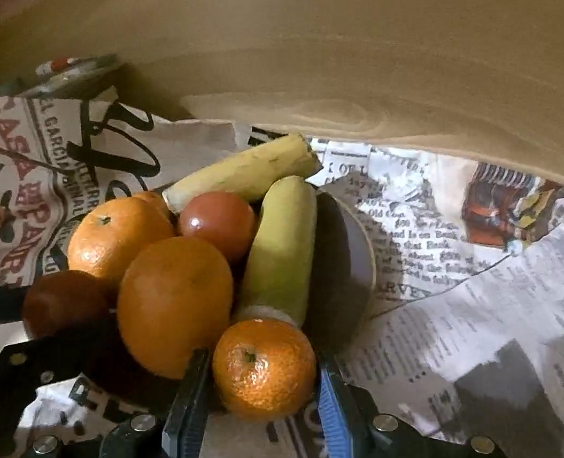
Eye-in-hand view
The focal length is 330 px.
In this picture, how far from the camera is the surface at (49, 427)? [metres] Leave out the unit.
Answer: 0.125
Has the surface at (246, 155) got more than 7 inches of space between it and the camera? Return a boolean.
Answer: true
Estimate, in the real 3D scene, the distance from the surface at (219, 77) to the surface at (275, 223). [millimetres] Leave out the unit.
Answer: 179
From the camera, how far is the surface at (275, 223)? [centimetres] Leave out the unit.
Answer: 18.2
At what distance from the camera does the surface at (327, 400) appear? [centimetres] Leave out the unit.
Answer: 9.3
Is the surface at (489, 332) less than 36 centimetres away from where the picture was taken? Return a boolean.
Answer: true
